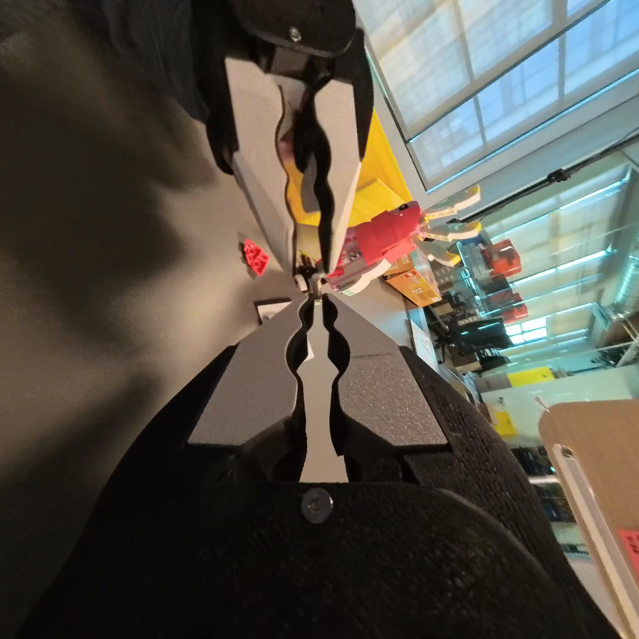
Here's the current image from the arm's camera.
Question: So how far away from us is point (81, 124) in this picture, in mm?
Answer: 147 millimetres

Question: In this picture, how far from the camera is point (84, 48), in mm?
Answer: 164 millimetres

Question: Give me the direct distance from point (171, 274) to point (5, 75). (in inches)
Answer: 4.4 inches

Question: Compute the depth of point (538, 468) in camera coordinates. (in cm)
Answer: 439.9 centimetres

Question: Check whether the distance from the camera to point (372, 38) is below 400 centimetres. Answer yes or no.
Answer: Yes

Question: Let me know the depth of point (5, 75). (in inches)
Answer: 5.0 inches

